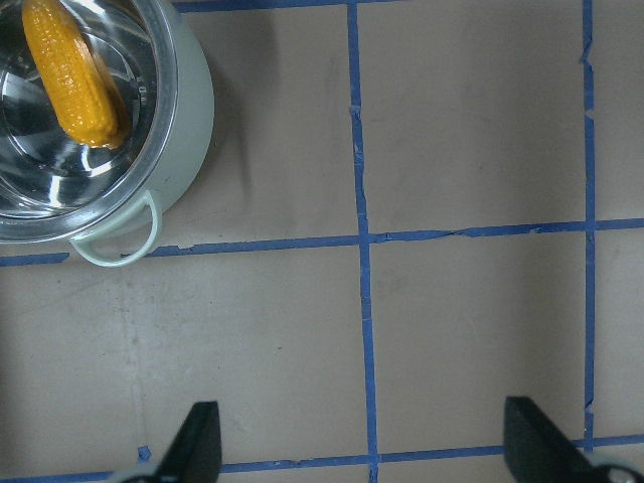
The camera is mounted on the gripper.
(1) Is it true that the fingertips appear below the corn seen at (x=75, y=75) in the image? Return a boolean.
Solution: True.
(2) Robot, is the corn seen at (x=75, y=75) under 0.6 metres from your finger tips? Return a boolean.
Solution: True
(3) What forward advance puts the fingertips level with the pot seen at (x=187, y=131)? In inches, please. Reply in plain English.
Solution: Along where the gripper points, the separation between its tips and the pot seen at (x=187, y=131) is 8.4 inches.
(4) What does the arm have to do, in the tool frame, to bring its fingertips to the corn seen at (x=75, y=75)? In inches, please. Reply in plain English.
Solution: The hand-frame displacement from the fingertips to the corn seen at (x=75, y=75) is 8.4 inches to the left, 6.7 inches up and 9.1 inches forward.
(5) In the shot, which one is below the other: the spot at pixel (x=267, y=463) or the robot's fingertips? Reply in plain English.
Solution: In the shot, the spot at pixel (x=267, y=463) is below the robot's fingertips.
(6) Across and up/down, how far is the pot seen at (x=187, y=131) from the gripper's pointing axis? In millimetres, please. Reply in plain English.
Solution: In the tool frame, pointing the fingers straight at the pot seen at (x=187, y=131) calls for a shift of 119 millimetres to the left and 125 millimetres up.
